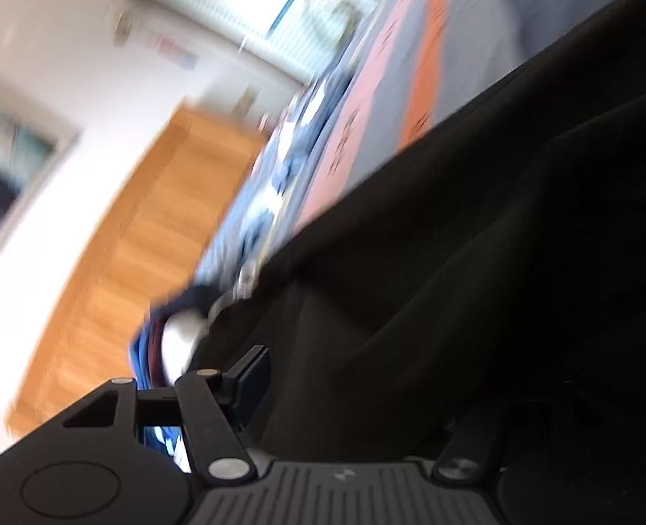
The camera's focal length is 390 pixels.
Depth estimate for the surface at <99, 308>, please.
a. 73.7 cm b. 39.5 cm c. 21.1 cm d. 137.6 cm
d. 137.6 cm
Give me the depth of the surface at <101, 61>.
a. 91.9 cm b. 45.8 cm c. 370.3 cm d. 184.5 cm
d. 184.5 cm
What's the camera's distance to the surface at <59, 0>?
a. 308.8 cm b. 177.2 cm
b. 177.2 cm
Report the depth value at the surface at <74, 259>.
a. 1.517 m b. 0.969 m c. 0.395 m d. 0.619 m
a. 1.517 m
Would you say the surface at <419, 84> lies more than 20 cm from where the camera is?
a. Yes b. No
a. Yes
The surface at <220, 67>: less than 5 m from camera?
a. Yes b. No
a. Yes
